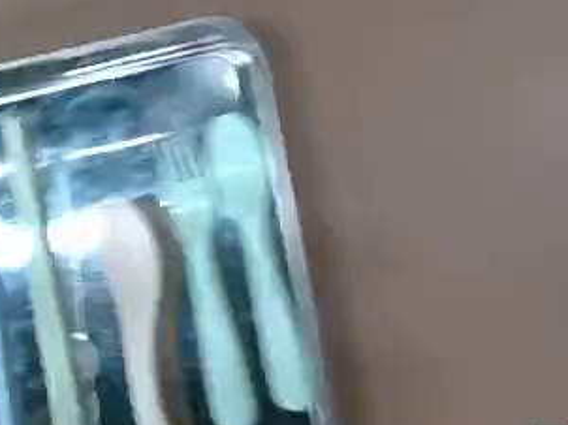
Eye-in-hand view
**Range to the surface at (59,31)? Measure in inches.**
16.9 inches

**The surface at (230,241) — depth? Measure in inches.**
15.9 inches

**Now find how far the surface at (277,106) is from the surface at (59,31). Measure in inches.**
5.4 inches

**Estimate the real-world distance between the surface at (138,322) and the surface at (318,89). Measure in inches.**
6.4 inches

**Find the distance between the surface at (230,241) and the surface at (140,354). Measure in inches.**
3.1 inches

